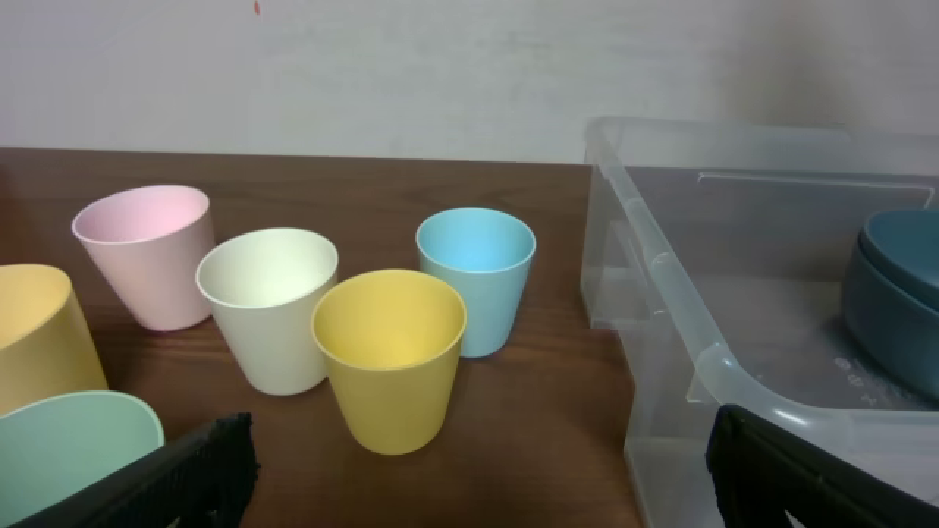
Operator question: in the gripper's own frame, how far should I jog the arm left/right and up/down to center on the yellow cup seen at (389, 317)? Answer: 1.9 in to the left and 3.1 in down
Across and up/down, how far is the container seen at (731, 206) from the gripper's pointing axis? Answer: 8.1 in to the right and 2.0 in down
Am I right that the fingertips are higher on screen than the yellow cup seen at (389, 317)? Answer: no
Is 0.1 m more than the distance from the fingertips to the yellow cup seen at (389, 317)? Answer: no
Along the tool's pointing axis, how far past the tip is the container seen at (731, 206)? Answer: around 11.3 in
